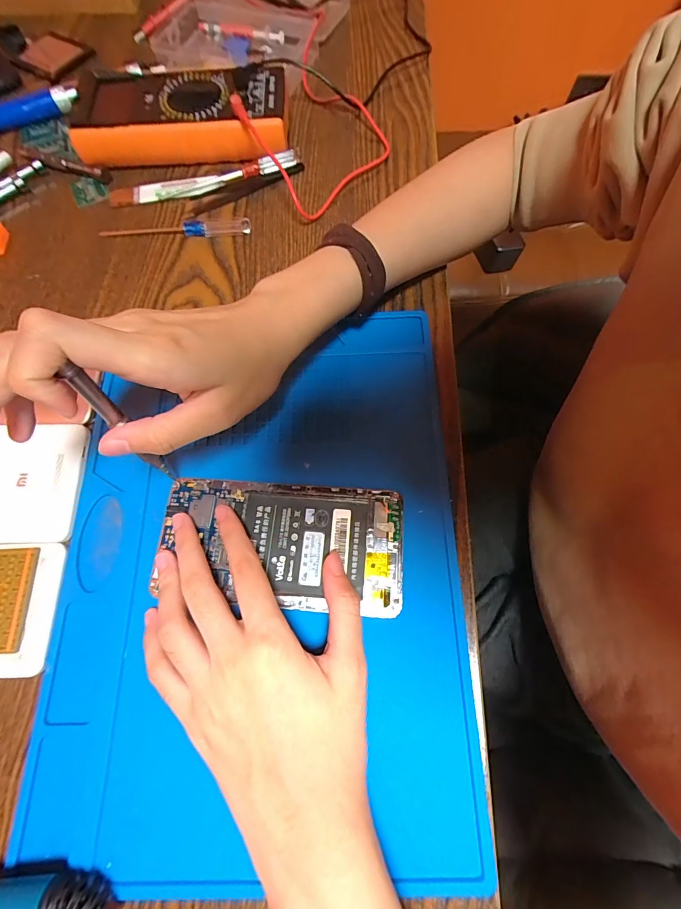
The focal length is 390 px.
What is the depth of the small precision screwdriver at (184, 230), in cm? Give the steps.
Edge pixels: (99, 235), (251, 226)
True size across the view ≈ 12.4 cm
Size in the image = √((251 - 99)² + (235 - 226)²) = 152 px
Distance = focal length × true size / size in the image = 390 × 12.4 / 152 = 31.8 cm
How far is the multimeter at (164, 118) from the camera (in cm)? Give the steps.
Edge pixels: (69, 120), (287, 114)
True size across the view ≈ 19.2 cm
Size in the image = √((287 - 69)² + (120 - 114)²) = 218 px
Distance = focal length × true size / size in the image = 390 × 19.2 / 218 = 34.3 cm
